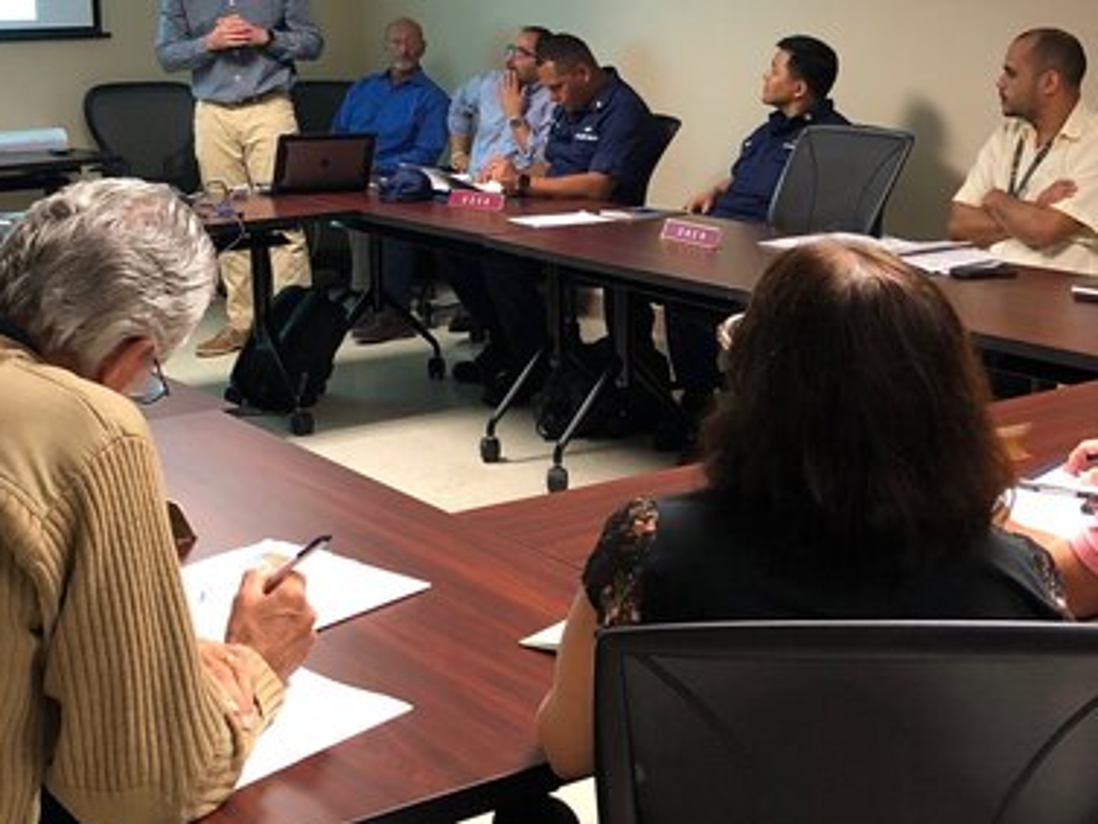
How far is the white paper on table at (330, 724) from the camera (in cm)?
169.4
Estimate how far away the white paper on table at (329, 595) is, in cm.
204.5
